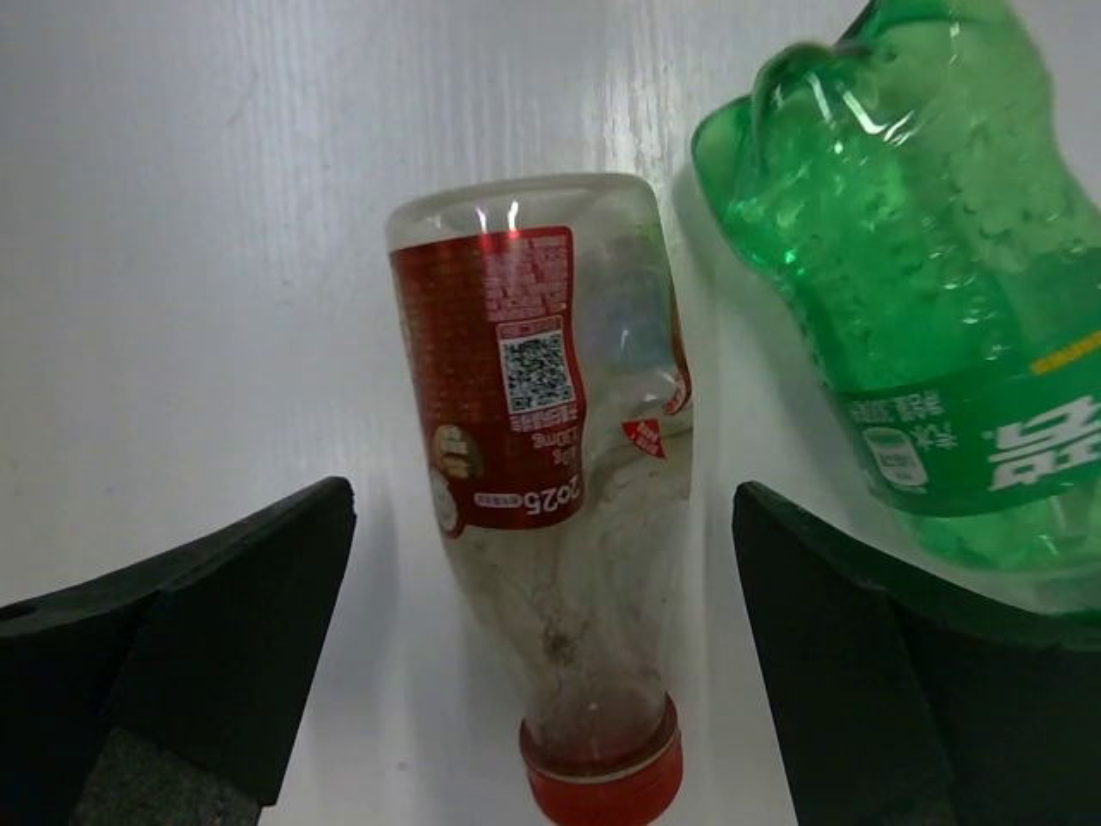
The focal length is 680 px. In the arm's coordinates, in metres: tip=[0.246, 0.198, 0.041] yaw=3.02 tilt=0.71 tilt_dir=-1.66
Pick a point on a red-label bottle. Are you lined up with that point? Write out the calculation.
Red-label bottle: pixel (551, 449)
Going straight down, the gripper lands at: (539, 494)
Offset right in the picture ~ 0.004 m
Offset up in the picture ~ 0.015 m
Picture right, in the arm's axes = (cos(yaw), sin(yaw)) = (cos(3.02), sin(3.02)) = (-0.993, 0.121)
Picture up, in the arm's axes = (-sin(yaw), cos(yaw)) = (-0.121, -0.993)
Move = offset right * picture right + offset up * picture up = 0.004 * (-0.993, 0.121) + 0.015 * (-0.121, -0.993) = (-0.006, -0.014) m
New position = tip + move = (0.246, 0.198) + (-0.006, -0.014) = (0.240, 0.184) m
Distance to move = sqrt((-0.006)**2 + (-0.014)**2) = 0.015 m
Lined up (within 0.02 m)? 0.015 < 0.02, so yes
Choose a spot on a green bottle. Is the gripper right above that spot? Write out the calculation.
Green bottle: pixel (940, 295)
Going straight down, the gripper lands at: (539, 494)
Offset right in the picture ~ 0.071 m
Offset up in the picture ~ 0.043 m
Picture right, in the arm's axes = (cos(yaw), sin(yaw)) = (cos(3.02), sin(3.02)) = (-0.993, 0.121)
Picture up, in the arm's axes = (-sin(yaw), cos(yaw)) = (-0.121, -0.993)
Move = offset right * picture right + offset up * picture up = 0.071 * (-0.993, 0.121) + 0.043 * (-0.121, -0.993) = (-0.076, -0.034) m
New position = tip + move = (0.246, 0.198) + (-0.076, -0.034) = (0.170, 0.164) m
Distance to move = sqrt((-0.076)**2 + (-0.034)**2) = 0.083 m
Lined up (within 0.02 m)? 0.083 >= 0.02, so no
